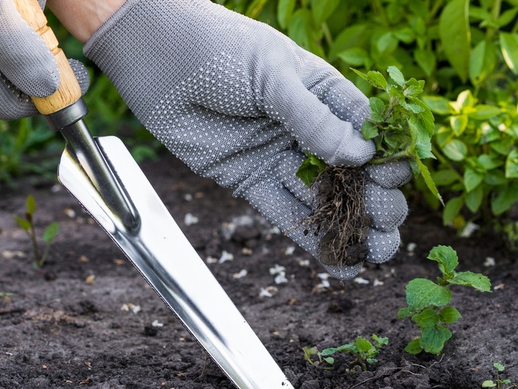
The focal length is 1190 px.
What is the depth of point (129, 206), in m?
0.63
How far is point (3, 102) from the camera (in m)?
0.63
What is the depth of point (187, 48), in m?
0.64
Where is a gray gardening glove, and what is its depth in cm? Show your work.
Position in the image: (242, 107)
Edges: (119, 11), (398, 233)
Span in the image = sqrt((398 - 119)**2 + (233 - 11)**2) = 357 px
True span ~ 19.3 cm
Distance from the camera = focal length * true span / span in the image = 1190 * 19.3 / 357 = 64.3 cm
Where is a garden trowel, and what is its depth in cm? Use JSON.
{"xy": [134, 204], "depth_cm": 63.2}
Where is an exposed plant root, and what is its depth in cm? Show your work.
Position in the image: (340, 216)
Edges: (338, 167), (342, 265)
Span in the image = sqrt((342 - 338)**2 + (265 - 167)**2) = 98 px
True span ~ 5.1 cm
Distance from the camera = focal length * true span / span in the image = 1190 * 5.1 / 98 = 61.9 cm
